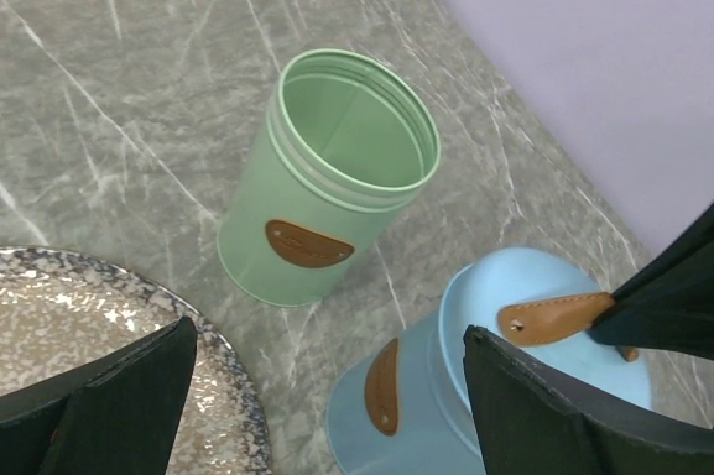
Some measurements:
1. By how much should the gripper move forward to bring its tips level with the speckled plate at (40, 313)?
Along where the gripper points, the separation between its tips and the speckled plate is 85 mm.
2. what's the side-to-side gap from the fingers to the speckled plate
Compared with the fingertips, the speckled plate sits off to the side by 183 mm left.
3. Would the green cup remain out ahead of the end effector after it moves 120 mm forward? (Y/N)
Y
